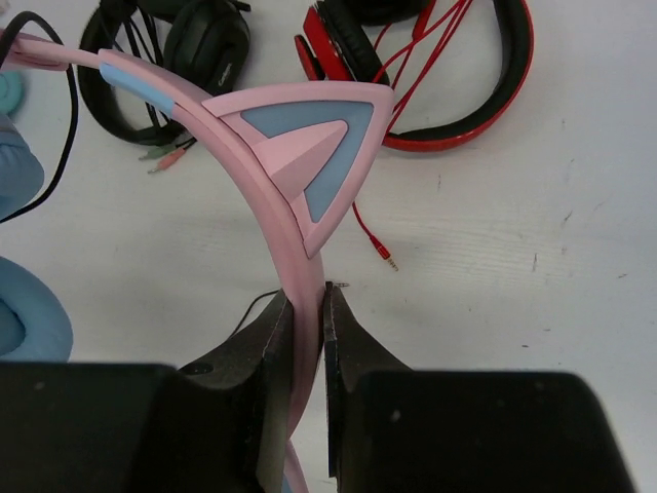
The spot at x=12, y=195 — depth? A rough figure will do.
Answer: Roughly 15 cm.
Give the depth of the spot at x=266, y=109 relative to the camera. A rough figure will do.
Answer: The camera is 11 cm from the spot at x=266, y=109.
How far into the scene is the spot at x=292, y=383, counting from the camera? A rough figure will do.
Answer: The spot at x=292, y=383 sits about 12 cm away.
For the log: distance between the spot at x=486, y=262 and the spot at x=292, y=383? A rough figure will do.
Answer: Looks like 27 cm.
